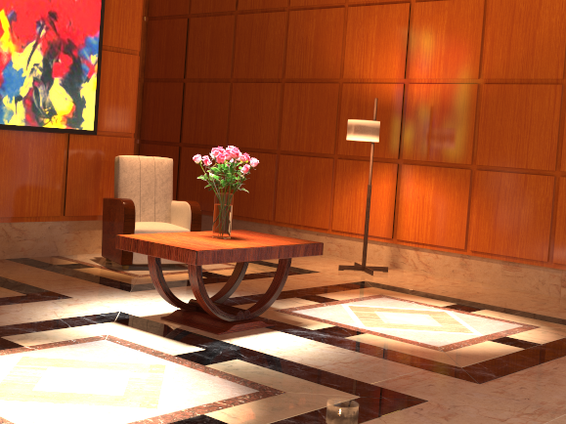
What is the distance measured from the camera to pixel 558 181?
7693 millimetres

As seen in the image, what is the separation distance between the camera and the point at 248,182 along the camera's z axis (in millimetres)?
10009

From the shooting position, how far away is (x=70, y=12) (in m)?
7.56

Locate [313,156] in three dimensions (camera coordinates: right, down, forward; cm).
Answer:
(33, -60, 942)

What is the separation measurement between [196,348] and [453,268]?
4.15 m

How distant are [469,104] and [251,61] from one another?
112 inches

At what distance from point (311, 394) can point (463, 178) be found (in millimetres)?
4567

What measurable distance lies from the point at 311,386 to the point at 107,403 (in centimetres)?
104

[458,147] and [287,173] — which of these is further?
[287,173]

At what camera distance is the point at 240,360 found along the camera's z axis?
4.63 metres

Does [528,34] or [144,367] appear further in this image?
[528,34]

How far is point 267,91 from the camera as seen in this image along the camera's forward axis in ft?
32.2

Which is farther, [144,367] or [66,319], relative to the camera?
[66,319]

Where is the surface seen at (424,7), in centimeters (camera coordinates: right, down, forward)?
(138, -200, 849)

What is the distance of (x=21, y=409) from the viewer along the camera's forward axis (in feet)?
11.6

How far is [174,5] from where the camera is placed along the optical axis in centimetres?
1078

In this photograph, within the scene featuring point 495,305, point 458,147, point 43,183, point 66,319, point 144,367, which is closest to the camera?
point 144,367

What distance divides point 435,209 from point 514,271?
951 millimetres

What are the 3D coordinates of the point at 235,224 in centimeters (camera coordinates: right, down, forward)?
(-57, 14, 1023)

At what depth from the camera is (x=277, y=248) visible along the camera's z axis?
5374mm

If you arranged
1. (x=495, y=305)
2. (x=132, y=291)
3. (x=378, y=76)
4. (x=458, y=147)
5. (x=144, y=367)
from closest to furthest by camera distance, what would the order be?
(x=144, y=367) < (x=132, y=291) < (x=495, y=305) < (x=458, y=147) < (x=378, y=76)

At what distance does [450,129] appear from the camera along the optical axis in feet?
27.3

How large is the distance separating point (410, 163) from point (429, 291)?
165 centimetres
